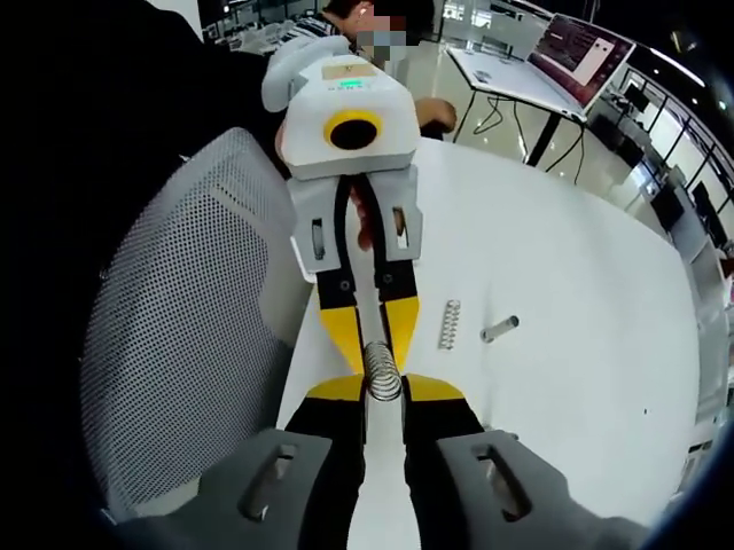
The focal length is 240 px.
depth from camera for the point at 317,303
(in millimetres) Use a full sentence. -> The distance between the lens and the point at 317,303 is 257 millimetres.
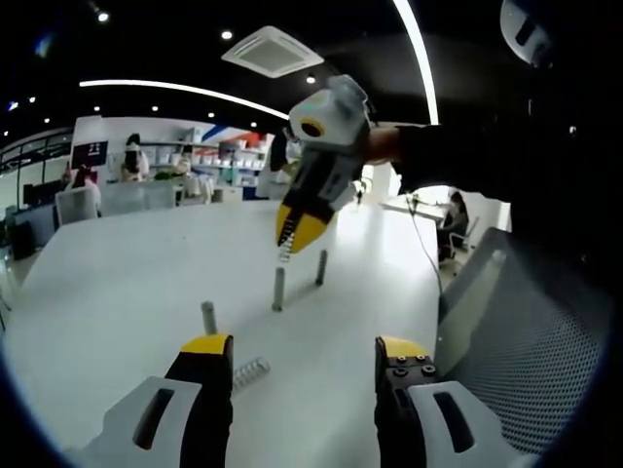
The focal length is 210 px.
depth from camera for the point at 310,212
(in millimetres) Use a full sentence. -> The distance between the lens and the point at 310,212 is 222 millimetres.
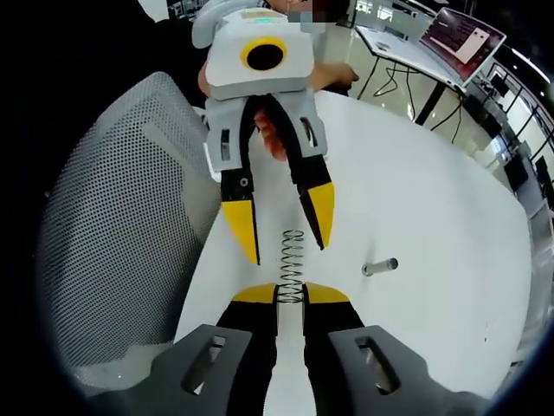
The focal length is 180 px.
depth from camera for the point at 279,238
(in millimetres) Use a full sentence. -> The distance between the lens and the point at 279,238 is 213 millimetres.
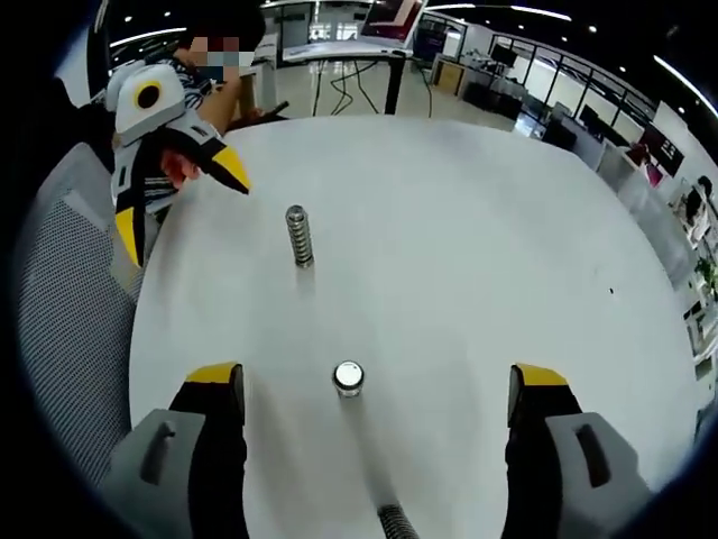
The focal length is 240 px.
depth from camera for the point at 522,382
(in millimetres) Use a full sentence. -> The distance between the lens and the point at 522,382 is 74 millimetres.
